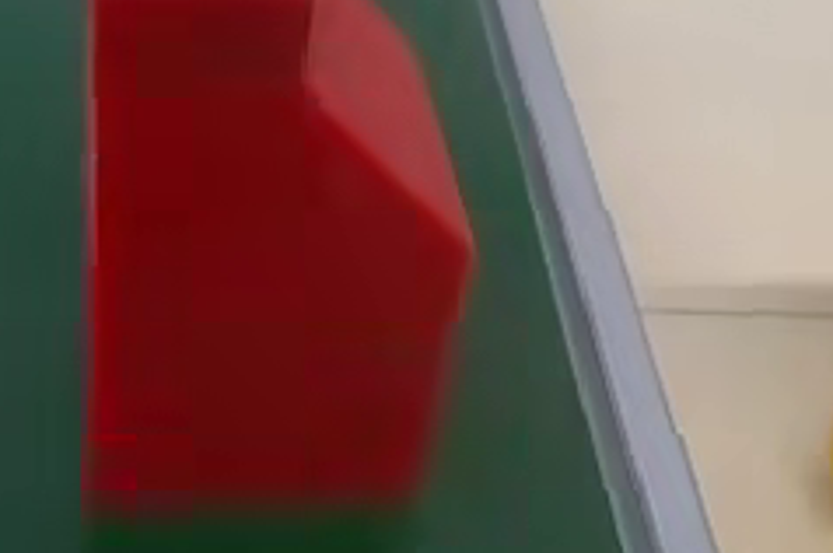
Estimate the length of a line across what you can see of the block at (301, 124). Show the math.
Actual span: about 2.8 cm
Edges: (87, 123), (437, 126)
Span in the image = sqrt((437 - 87)^2 + (126 - 123)^2) = 350 px
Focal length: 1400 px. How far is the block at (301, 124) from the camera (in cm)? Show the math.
Depth = focal length * actual span / span in the image = 1400 * 2.8 / 350 = 11.2 cm
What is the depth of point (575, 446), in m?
0.14
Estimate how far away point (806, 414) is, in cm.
25.4
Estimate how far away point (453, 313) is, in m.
0.11
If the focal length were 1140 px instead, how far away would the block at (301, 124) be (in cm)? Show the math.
Depth = focal length * actual span / span in the image = 1140 * 2.8 / 350 = 9.1 cm
